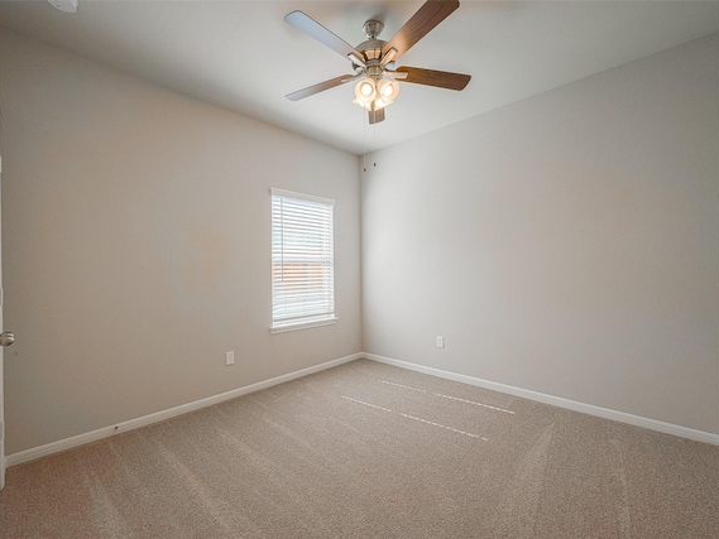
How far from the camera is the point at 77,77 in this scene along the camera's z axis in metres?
2.37

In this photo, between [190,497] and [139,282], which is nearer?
[190,497]

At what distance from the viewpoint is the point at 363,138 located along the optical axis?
159 inches

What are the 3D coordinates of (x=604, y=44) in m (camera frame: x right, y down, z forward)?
(1.70, -1.56, 2.44)

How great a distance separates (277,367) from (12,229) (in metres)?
2.38

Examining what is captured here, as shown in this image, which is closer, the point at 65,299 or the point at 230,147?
the point at 65,299

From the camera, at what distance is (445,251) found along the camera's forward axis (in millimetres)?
3784

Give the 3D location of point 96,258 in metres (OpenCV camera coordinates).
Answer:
(-1.89, -0.08, 2.44)

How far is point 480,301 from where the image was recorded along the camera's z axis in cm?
353

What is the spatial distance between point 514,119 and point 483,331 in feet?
6.75

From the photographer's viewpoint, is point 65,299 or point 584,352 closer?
point 65,299

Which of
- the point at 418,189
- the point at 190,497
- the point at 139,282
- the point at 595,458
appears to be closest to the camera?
the point at 190,497

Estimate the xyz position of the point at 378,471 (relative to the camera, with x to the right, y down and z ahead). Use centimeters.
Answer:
(11, 123, 209)

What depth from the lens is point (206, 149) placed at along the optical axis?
10.0 feet

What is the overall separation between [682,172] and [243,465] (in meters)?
3.56

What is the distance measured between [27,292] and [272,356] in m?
2.02

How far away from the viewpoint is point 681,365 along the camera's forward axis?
251 centimetres

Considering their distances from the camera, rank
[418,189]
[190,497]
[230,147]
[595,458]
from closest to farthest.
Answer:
[190,497] < [595,458] < [230,147] < [418,189]

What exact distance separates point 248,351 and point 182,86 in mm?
2415

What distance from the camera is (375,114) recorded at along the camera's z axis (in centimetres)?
263

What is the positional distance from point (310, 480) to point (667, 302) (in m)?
2.76

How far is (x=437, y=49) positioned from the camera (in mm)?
2441

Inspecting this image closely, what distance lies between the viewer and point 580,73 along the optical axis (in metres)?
2.80
